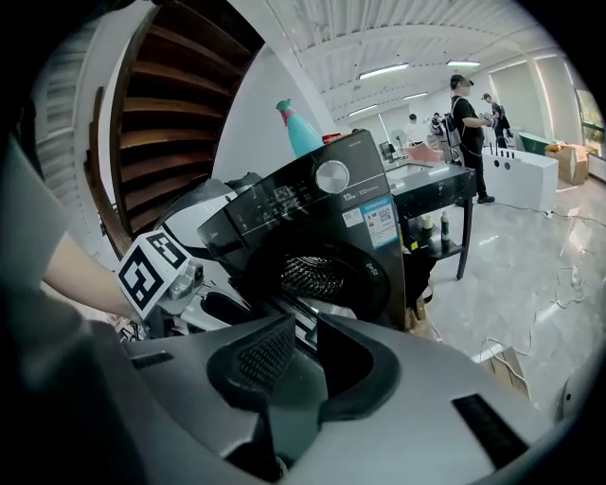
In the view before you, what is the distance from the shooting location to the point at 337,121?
3.779m

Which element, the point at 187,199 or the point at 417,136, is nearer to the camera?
the point at 187,199

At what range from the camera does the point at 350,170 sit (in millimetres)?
254

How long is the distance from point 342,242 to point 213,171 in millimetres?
2111

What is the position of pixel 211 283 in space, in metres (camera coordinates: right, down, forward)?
(-0.557, 0.227, 0.744)

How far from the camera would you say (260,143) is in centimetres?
143.3

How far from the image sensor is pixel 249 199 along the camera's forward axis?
1.052 feet

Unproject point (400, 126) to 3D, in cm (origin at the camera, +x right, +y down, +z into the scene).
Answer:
(347.8, -439.0, 379.9)

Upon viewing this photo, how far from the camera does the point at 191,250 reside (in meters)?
0.663

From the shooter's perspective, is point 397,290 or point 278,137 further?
point 278,137

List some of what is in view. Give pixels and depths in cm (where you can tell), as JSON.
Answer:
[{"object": "control knob", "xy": [331, 175], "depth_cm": 25.1}, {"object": "open drum", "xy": [317, 276]}]

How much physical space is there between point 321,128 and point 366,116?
15.101 feet

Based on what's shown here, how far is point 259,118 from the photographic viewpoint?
1.279 metres

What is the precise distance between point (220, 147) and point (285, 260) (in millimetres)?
1951

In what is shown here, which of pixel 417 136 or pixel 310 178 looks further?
pixel 417 136

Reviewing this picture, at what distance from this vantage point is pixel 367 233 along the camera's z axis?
1.011 feet

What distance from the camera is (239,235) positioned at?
38.4 cm

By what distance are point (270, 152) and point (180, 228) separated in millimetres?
1356
